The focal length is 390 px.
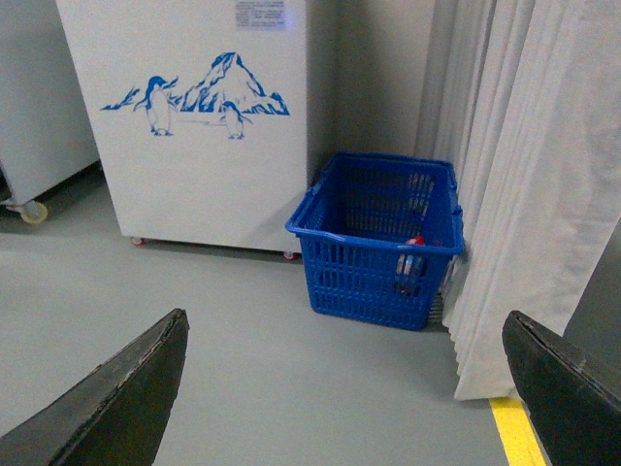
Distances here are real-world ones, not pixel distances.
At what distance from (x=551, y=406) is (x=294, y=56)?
0.76 metres

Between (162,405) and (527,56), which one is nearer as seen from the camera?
(162,405)

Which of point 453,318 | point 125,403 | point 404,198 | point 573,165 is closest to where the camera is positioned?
point 125,403

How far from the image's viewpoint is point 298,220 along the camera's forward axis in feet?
2.45

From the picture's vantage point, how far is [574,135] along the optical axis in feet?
1.31

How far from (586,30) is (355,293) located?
56.2cm

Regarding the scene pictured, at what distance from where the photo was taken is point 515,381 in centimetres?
9.8

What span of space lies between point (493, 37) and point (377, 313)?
1.754ft

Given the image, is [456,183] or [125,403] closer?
[125,403]

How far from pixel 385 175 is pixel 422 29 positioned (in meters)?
0.41

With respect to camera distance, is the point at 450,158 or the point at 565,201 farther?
the point at 450,158

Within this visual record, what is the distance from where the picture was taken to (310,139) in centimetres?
84.1

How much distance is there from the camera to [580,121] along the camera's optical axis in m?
0.39

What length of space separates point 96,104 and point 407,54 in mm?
810

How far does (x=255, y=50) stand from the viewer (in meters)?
0.73

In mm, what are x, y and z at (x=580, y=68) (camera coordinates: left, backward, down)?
(-259, -367, -163)

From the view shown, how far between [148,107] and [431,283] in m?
0.69

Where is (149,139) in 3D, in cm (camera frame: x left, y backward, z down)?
(35.8, -85.7, -21.9)

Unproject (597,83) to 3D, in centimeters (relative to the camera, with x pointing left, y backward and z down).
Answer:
(-27.7, -37.0, -14.9)

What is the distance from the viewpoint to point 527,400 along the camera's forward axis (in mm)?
92

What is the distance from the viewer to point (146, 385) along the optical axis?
0.259 feet

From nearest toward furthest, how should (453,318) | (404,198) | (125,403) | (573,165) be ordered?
1. (125,403)
2. (573,165)
3. (453,318)
4. (404,198)

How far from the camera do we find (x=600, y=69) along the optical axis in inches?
14.33
